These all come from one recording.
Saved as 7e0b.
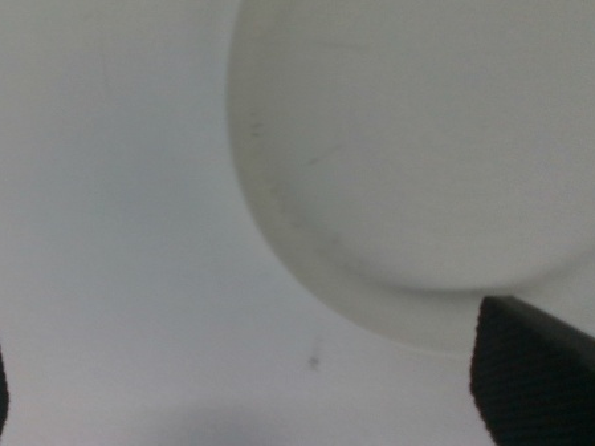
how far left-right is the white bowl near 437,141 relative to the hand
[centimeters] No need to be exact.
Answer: right 8
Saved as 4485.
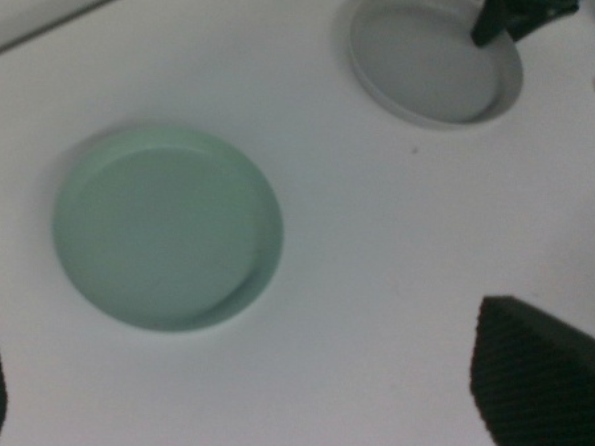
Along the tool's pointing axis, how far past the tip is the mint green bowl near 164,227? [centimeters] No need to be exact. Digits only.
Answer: 36
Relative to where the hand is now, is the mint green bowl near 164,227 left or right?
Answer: left
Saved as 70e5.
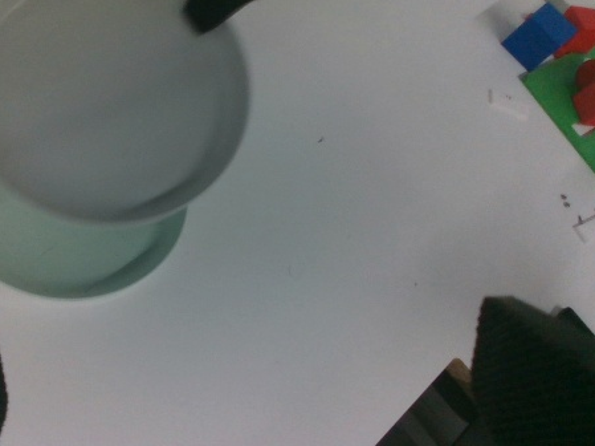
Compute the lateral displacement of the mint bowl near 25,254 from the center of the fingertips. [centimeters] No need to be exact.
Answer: left 14
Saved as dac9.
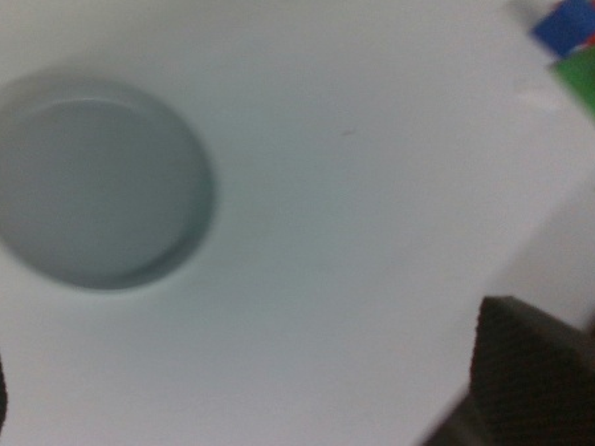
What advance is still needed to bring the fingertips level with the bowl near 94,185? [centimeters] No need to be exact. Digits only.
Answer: 36
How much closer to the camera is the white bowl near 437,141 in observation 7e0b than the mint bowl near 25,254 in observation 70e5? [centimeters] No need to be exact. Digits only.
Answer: 23
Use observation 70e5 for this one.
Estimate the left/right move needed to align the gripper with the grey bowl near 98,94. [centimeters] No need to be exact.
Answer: left 8
